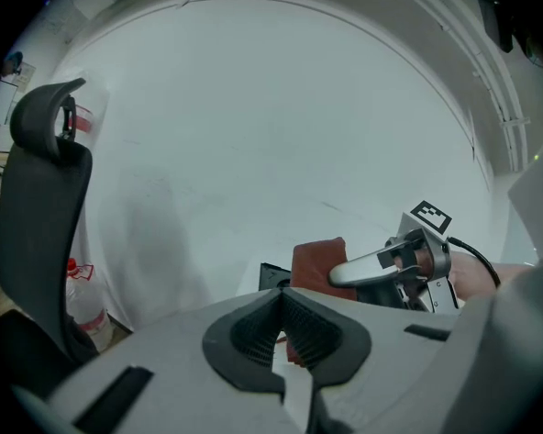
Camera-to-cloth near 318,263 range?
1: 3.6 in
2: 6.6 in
2
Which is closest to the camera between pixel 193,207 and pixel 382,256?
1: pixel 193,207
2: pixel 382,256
2
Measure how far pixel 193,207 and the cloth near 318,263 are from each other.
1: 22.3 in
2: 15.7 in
2
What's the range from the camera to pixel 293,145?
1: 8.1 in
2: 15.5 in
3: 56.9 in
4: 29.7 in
2
